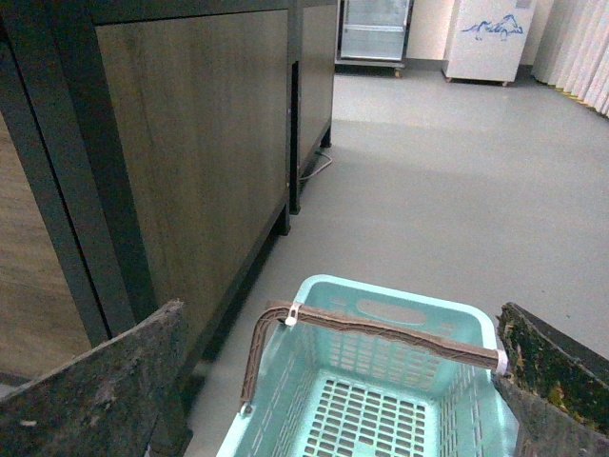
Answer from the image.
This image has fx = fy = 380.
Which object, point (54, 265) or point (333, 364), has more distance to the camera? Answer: Point (333, 364)
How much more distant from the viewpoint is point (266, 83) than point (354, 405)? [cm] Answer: About 10.6 centimeters
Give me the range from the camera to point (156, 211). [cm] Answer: About 39.7 centimeters
